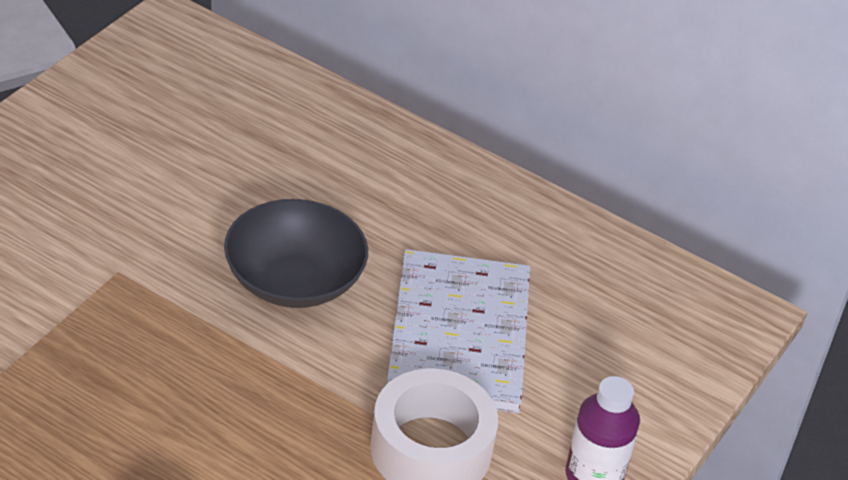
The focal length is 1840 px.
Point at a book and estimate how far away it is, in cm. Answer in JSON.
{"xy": [463, 322], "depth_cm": 176.6}
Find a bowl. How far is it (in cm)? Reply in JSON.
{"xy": [296, 252], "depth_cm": 182.5}
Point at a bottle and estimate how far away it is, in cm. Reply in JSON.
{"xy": [604, 433], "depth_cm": 159.0}
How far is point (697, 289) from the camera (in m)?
1.850
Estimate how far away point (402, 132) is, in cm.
197.9
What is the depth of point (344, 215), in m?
1.815
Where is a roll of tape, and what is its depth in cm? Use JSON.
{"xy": [439, 403], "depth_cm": 167.5}
